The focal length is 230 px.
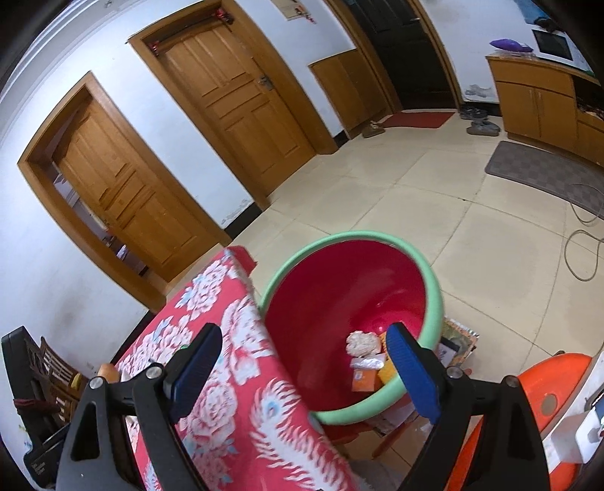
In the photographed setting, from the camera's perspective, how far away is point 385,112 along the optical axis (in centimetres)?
212.7

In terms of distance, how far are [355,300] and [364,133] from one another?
2.107m

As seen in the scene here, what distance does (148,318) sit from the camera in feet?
5.631

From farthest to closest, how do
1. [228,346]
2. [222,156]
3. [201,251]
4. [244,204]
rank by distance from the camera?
[201,251] → [244,204] → [222,156] → [228,346]

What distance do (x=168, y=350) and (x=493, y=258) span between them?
1.011 m

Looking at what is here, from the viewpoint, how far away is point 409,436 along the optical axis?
1.497ft

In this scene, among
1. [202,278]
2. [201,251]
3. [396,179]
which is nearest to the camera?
[202,278]

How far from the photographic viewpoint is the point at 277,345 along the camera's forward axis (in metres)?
0.332

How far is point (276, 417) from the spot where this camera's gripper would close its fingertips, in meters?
0.120

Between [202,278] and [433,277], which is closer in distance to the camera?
[433,277]

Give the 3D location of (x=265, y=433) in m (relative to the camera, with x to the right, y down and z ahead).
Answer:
(-0.034, 0.159, 0.171)

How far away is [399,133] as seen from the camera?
169.0 centimetres

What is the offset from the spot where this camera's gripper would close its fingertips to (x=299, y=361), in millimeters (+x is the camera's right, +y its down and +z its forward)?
(-7, 129, 236)

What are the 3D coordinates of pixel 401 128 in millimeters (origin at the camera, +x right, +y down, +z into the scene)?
(909, -1234, 1740)

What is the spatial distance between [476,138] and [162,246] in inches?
108.86

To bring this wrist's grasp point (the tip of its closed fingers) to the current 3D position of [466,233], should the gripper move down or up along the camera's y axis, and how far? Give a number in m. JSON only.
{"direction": "up", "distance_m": 0.156}

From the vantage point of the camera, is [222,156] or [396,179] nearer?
[396,179]

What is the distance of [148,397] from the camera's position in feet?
0.177

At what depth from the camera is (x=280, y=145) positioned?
6.686ft

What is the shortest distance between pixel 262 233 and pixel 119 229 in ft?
4.777

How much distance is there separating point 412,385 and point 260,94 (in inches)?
92.90

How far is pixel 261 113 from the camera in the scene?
181.7 cm

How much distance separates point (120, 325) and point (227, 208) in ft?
4.830

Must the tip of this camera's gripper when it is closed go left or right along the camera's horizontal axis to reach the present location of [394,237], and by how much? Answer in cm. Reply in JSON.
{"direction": "right", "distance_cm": 10.9}

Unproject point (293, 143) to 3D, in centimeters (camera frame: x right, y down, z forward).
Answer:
(-9.4, -118.7, 210.4)

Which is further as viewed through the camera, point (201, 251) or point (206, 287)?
point (201, 251)

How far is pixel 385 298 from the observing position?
0.406 meters
